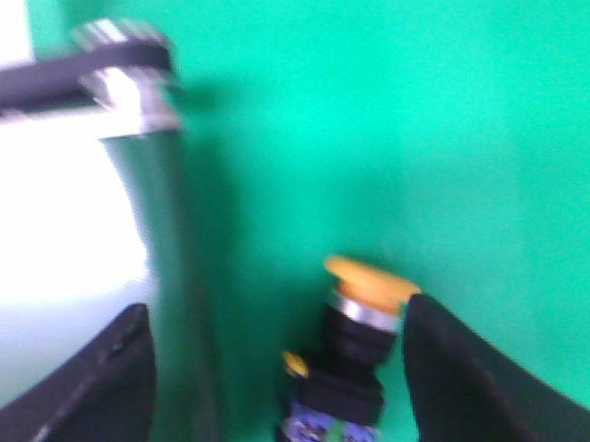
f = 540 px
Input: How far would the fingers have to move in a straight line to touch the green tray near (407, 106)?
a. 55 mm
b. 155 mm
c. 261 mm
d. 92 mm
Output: b.
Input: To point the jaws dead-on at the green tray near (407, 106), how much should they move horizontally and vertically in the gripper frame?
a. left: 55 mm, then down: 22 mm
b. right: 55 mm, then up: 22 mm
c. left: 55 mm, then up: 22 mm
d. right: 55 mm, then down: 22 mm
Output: b.
